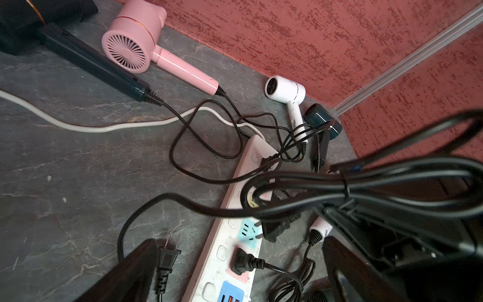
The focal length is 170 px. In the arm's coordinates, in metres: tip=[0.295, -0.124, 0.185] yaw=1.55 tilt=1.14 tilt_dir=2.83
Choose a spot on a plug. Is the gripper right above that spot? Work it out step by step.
Plug: pixel (245, 262)
Going straight down, the gripper lands at: (170, 259)
Gap right in the picture ~ 0.084 m
Gap up in the picture ~ -0.003 m
Picture right, in the arm's axes = (cos(yaw), sin(yaw)) = (cos(1.55), sin(1.55)) = (0.021, 1.000)
Picture up, in the arm's axes = (-sin(yaw), cos(yaw)) = (-1.000, 0.021)
Move = gap right * picture right + gap up * picture up = 0.084 * (0.021, 1.000) + (-0.003) * (-1.000, 0.021) = (0.005, 0.084) m
Target = tip + move = (0.295, -0.124) + (0.005, 0.084) = (0.300, -0.040) m
Distance to move = sqrt(0.005**2 + 0.084**2) = 0.084 m
Lined up (within 0.02 m)? 0.084 >= 0.02, so no
